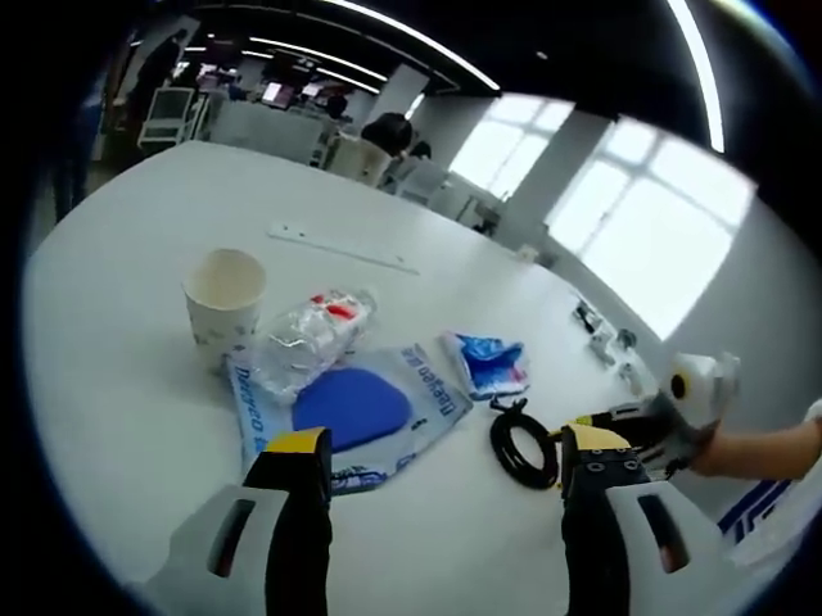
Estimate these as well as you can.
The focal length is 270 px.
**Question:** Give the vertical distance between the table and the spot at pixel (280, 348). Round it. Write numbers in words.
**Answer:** Two inches

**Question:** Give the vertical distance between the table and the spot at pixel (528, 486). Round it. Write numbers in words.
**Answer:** Zero inches

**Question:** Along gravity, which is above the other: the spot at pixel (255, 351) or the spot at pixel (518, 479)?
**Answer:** The spot at pixel (255, 351)

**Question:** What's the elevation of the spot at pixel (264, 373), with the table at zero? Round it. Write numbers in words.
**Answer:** One inch

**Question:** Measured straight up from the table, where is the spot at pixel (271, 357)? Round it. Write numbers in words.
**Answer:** Two inches

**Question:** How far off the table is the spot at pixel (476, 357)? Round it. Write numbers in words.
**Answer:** One inch

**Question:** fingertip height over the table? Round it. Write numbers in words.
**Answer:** Four inches

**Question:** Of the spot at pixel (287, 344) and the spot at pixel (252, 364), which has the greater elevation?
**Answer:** The spot at pixel (287, 344)

